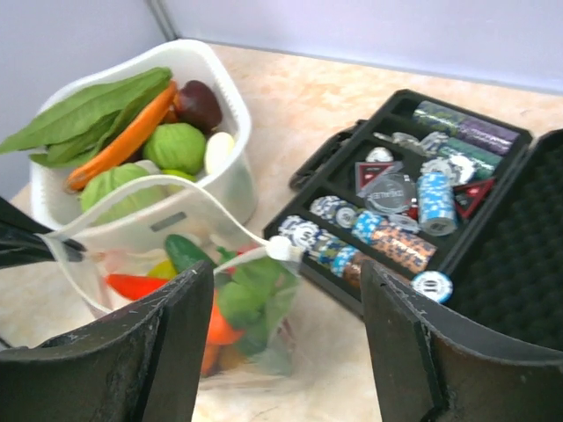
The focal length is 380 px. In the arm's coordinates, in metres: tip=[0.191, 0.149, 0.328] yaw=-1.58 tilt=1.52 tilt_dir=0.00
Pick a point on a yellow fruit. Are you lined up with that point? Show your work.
Yellow fruit: pixel (163, 267)
Where the gripper would land if lowered vertically: (347, 414)
Error right in the picture ≈ -0.148 m
Error up in the picture ≈ 0.098 m
Picture right, in the arm's axes = (cos(yaw), sin(yaw)) = (cos(-1.58), sin(-1.58)) = (-0.009, -1.000)
Picture up, in the arm's axes = (-sin(yaw), cos(yaw)) = (1.000, -0.009)
Move = error right · picture right + error up · picture up = -0.148 · (-0.009, -1.000) + 0.098 · (1.000, -0.009) = (0.099, 0.147) m
Target = tip + move = (0.191, 0.149) + (0.099, 0.147) = (0.290, 0.296) m
Distance to move = √(0.099² + 0.147²) = 0.177 m
Lined up (within 0.02 m)? 0.177 ≥ 0.02, so no
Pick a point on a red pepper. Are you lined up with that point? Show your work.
Red pepper: pixel (134, 286)
Where the gripper would land if lowered vertically: (347, 414)
Error right in the picture ≈ -0.161 m
Error up in the picture ≈ 0.072 m
Picture right, in the arm's axes = (cos(yaw), sin(yaw)) = (cos(-1.58), sin(-1.58)) = (-0.009, -1.000)
Picture up, in the arm's axes = (-sin(yaw), cos(yaw)) = (1.000, -0.009)
Move = error right · picture right + error up · picture up = -0.161 · (-0.009, -1.000) + 0.072 · (1.000, -0.009) = (0.073, 0.160) m
Target = tip + move = (0.191, 0.149) + (0.073, 0.160) = (0.264, 0.309) m
Distance to move = √(0.073² + 0.160²) = 0.176 m
Lined up (within 0.02 m)? 0.176 ≥ 0.02, so no
